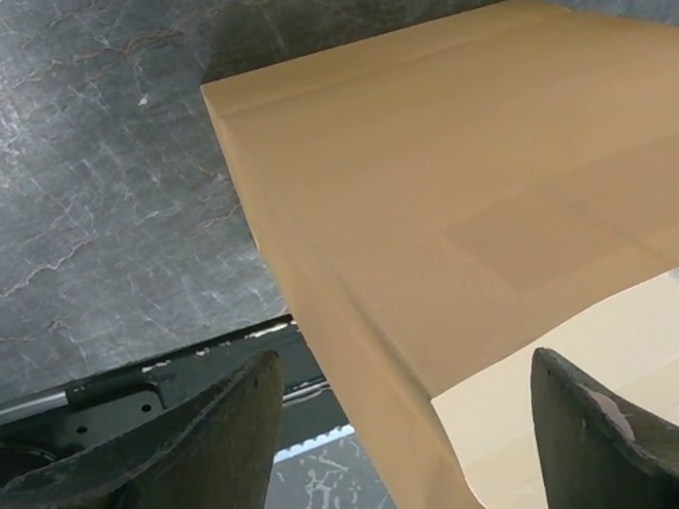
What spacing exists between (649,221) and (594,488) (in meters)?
0.090

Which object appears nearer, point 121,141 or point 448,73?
point 448,73

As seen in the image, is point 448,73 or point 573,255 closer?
point 573,255

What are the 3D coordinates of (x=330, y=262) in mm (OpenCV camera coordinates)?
(-2, 2, 175)

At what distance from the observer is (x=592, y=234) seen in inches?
6.11

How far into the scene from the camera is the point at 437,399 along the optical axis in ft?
0.405

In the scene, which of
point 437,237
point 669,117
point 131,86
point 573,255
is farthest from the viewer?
point 131,86

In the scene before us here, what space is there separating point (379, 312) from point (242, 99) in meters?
0.194

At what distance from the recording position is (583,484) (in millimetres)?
97

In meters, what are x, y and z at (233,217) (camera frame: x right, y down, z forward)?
(-0.065, -0.022, 0.386)

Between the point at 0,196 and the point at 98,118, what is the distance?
0.065 metres

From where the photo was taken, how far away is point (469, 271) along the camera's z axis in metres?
0.154

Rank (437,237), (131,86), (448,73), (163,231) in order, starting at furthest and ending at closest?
(163,231) → (131,86) → (448,73) → (437,237)

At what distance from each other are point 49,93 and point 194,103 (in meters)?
0.070

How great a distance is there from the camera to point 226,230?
1.271 feet

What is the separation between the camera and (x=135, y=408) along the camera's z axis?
0.408 metres

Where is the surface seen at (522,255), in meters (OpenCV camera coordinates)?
(0.048, 0.000, 0.154)

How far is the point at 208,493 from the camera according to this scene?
0.096m

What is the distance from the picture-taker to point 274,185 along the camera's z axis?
0.734 ft

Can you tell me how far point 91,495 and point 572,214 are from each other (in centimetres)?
14.0

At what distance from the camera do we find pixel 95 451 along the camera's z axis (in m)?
0.090

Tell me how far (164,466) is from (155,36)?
292 mm

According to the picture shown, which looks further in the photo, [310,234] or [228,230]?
[228,230]
